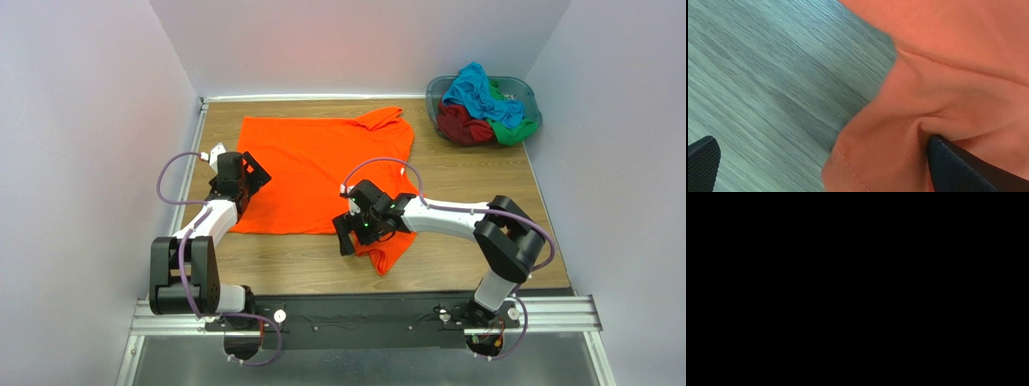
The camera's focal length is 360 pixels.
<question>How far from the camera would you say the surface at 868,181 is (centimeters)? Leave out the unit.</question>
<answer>15.8</answer>
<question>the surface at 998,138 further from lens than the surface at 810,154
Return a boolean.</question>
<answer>False</answer>
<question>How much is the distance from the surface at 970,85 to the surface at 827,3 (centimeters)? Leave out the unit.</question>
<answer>6.3</answer>
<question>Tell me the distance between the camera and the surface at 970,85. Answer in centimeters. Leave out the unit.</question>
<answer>13.4</answer>
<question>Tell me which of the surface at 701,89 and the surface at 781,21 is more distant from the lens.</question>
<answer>surface at 701,89</answer>
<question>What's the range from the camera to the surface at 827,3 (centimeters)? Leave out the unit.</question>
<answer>14.4</answer>
